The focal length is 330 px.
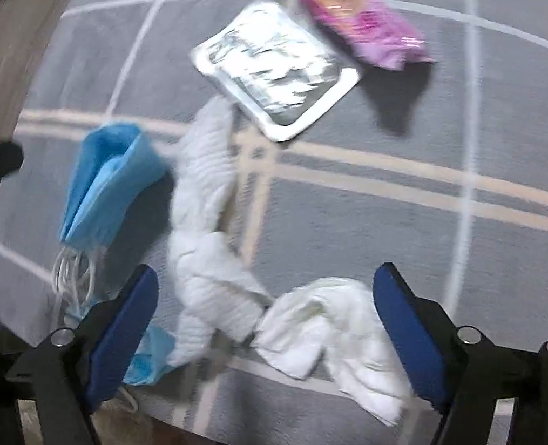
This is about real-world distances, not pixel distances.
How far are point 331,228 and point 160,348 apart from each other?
110mm

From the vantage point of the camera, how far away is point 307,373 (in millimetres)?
168

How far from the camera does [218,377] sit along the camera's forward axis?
17.7cm

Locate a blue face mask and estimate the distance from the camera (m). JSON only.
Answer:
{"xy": [108, 182], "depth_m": 0.159}

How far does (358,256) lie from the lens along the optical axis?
172 mm

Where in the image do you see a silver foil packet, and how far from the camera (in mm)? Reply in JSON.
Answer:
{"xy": [276, 69], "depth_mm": 184}

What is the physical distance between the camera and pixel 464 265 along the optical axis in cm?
15.8

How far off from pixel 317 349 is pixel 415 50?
0.171 metres

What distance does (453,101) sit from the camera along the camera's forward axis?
0.551 ft

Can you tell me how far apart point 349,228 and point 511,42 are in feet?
0.573

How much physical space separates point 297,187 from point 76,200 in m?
0.125

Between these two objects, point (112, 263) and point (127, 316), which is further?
point (112, 263)

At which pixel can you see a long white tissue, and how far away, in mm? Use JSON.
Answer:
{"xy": [205, 243], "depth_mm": 166}

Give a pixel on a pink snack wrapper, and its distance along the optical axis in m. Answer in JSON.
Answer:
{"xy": [357, 10], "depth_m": 0.167}

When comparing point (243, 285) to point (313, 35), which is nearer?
point (243, 285)

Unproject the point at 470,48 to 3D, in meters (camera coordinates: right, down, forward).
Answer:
(0.130, -0.109, 0.167)

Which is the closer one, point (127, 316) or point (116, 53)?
point (127, 316)

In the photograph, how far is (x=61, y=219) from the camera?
8.39 inches

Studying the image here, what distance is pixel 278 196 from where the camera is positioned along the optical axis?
0.185m

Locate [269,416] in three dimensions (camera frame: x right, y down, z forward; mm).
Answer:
(-2, 113, 168)

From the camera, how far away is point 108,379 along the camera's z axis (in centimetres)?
7.4
